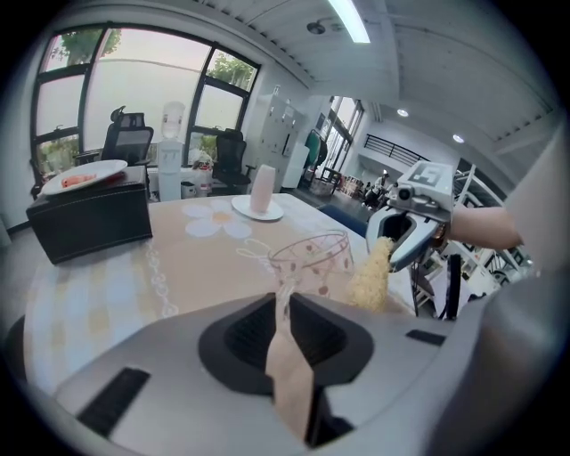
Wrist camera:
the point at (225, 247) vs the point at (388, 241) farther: The point at (225, 247).
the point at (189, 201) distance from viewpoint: 0.312 metres.
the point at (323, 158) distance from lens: 3.220 metres.
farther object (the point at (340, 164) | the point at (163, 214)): The point at (340, 164).
